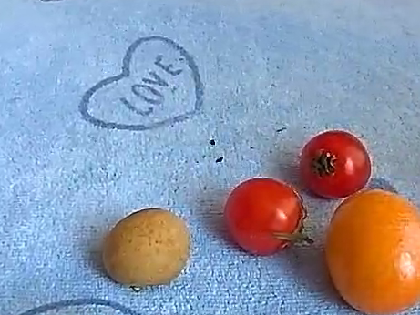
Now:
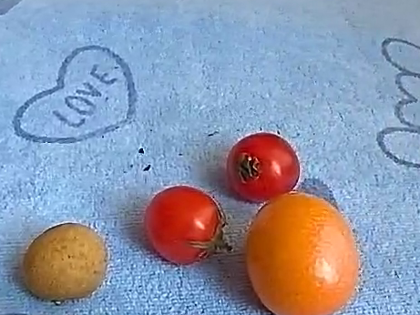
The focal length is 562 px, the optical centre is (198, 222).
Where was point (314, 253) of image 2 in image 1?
[398, 248]
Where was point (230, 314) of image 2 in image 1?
[309, 305]
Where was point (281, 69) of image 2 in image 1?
[341, 71]
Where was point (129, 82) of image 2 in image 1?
[195, 74]
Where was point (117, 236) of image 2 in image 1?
[194, 224]
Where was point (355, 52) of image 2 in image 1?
[410, 58]
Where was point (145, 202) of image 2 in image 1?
[223, 192]
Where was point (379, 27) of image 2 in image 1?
out of view
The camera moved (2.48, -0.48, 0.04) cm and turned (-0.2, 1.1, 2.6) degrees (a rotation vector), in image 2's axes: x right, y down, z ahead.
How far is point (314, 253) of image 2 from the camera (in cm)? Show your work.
In image 1: (398, 248)
Lens distortion: too large to triangulate
Depth by eye ≈ 17.3 cm
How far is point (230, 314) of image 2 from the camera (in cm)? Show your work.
In image 1: (309, 305)
Lens distortion: small
Corrected for the turn = (309, 305) rotated by (0.2, -1.1, -2.6) degrees = (301, 298)
Disparity in x = 301 - 230 = 71 px
Pixels from centre = 301 - 198 = 103 px
Depth = (focal length · move right - pixels from centre · move ahead) / disparity = (562 · 2.48 - 103 · 0.04) / 71 = (1393.76 - 4.12) / 71 = 1389.64 / 71 = 19.6 cm
